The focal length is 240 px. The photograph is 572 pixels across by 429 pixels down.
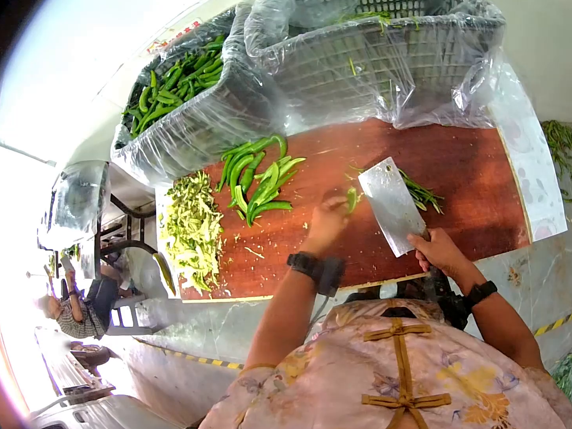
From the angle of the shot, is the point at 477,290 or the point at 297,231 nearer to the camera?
the point at 477,290

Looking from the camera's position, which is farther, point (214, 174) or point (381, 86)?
point (214, 174)

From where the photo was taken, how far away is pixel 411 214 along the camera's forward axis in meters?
0.40

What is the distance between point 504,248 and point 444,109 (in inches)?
13.99

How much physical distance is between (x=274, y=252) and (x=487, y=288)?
1.522 ft

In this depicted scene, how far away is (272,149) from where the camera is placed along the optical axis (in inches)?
25.07

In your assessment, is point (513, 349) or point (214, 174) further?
point (214, 174)

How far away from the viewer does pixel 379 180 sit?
16.90 inches

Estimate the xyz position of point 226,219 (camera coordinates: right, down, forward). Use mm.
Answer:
(-164, 13, 652)

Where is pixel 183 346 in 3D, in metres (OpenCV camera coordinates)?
(-0.819, 0.935, 1.491)

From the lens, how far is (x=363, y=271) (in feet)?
1.60

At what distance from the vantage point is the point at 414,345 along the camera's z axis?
8.29 inches

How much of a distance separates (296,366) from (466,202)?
0.47 metres

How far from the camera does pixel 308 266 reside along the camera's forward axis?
410 millimetres

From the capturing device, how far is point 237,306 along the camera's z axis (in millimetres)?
1407

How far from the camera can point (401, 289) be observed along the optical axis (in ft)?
3.44

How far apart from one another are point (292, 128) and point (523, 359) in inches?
27.49

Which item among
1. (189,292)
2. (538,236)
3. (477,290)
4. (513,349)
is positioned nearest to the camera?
(513,349)

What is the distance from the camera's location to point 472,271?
0.30m

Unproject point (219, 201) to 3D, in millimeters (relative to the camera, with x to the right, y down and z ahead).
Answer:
(-193, -36, 677)

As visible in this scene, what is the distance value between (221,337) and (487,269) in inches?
64.97

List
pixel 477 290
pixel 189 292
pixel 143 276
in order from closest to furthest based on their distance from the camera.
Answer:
pixel 477 290 → pixel 189 292 → pixel 143 276

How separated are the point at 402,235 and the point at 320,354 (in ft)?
0.92
